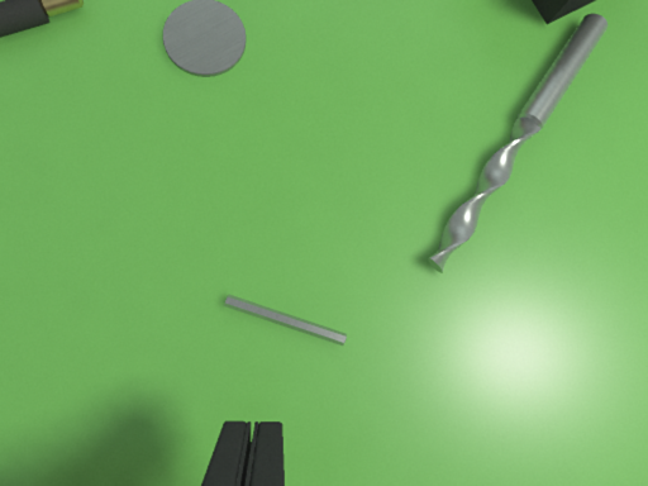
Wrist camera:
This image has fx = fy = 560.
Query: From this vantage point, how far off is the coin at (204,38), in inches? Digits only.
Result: 6.5
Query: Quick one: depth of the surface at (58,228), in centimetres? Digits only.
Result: 15.3
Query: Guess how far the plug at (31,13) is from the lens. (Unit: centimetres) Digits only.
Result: 15.5
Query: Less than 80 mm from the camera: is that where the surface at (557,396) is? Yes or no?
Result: No.
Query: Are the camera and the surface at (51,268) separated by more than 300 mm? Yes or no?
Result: No.
